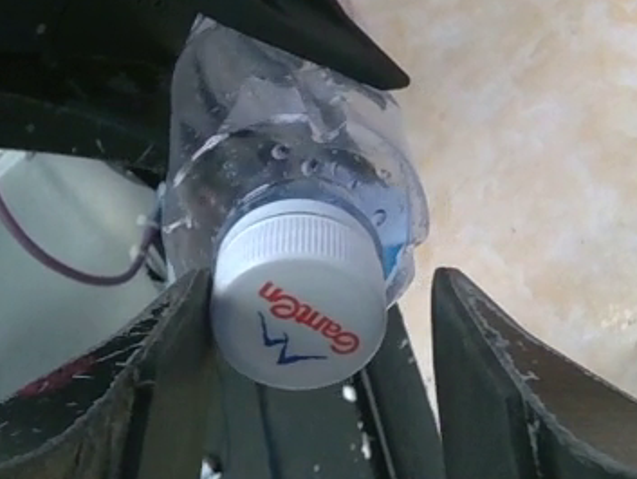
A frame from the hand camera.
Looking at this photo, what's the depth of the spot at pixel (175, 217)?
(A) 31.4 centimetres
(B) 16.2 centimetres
(B)
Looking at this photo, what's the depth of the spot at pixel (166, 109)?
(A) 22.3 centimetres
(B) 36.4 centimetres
(A)
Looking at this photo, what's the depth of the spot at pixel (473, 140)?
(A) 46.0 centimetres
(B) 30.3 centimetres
(A)
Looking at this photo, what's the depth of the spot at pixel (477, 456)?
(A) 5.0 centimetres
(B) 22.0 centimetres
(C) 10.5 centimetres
(C)
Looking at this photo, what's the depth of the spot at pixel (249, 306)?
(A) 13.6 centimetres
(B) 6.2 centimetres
(A)
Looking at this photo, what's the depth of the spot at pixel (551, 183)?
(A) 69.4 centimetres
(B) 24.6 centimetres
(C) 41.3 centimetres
(C)
